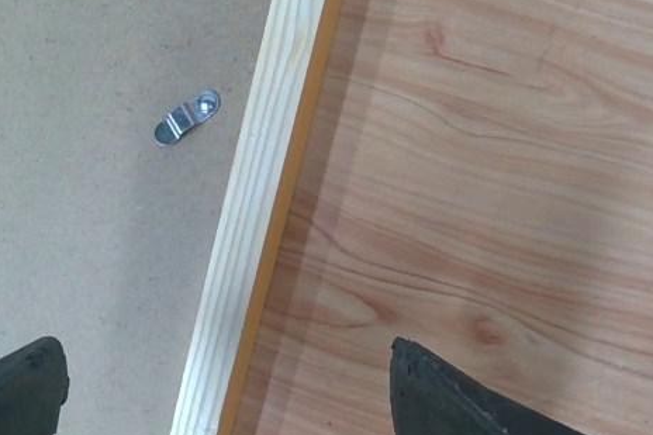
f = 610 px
How far in front of the end effector tip, along its axis, is the small metal clip @ (190, 113)?
(A) 0.074 m
(B) 0.135 m
(C) 0.244 m
(D) 0.442 m
A
If I wanted my jaws lined up with the small metal clip @ (190, 113), how far would I slide sideways?
left by 0.011 m
